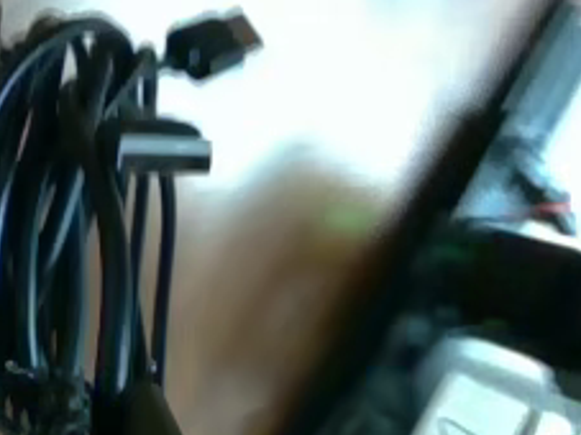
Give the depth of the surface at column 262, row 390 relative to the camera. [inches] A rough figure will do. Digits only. 18
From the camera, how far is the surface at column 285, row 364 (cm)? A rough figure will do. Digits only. 45
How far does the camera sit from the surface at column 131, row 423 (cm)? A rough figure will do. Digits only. 8
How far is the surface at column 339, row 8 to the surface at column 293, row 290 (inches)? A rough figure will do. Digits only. 6
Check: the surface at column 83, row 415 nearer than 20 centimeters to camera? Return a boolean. true
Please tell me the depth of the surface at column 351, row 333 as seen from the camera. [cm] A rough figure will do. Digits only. 48
